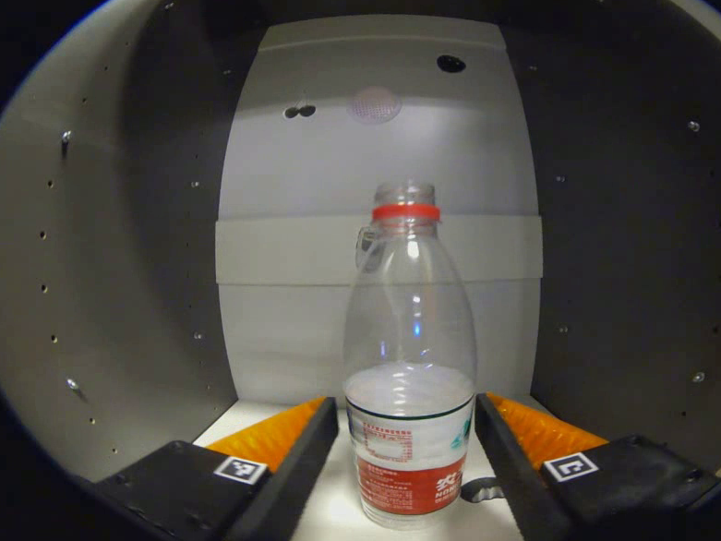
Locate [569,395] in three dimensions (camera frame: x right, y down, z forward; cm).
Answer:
(18.7, 13.8, 20.1)

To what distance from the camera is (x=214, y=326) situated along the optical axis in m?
0.29

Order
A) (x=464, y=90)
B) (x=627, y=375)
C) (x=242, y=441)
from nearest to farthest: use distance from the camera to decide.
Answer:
(x=242, y=441) → (x=627, y=375) → (x=464, y=90)

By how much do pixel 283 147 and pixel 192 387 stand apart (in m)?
0.29

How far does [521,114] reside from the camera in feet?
0.87

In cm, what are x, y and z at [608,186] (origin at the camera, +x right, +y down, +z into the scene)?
(17.9, -6.9, 15.0)

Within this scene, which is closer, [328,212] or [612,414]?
[612,414]

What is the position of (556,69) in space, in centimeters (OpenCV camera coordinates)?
(17.8, -22.0, 17.1)

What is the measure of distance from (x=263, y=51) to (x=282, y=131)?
0.18 metres

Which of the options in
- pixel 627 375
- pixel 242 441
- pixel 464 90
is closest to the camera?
pixel 242 441

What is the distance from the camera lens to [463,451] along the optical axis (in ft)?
0.40

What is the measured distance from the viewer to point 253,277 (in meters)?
0.28

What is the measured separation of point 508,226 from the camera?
0.871 feet

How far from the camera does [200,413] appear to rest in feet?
0.77

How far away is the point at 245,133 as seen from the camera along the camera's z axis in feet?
0.95

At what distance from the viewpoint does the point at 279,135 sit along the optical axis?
28.5 centimetres

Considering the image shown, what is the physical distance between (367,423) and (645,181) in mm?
224

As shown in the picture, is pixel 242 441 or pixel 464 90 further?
pixel 464 90

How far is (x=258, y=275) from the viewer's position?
0.28m

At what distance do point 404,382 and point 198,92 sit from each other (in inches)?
13.09

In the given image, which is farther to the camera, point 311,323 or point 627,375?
point 311,323

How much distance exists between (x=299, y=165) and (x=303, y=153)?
0.02 m

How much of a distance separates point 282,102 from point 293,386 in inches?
14.20
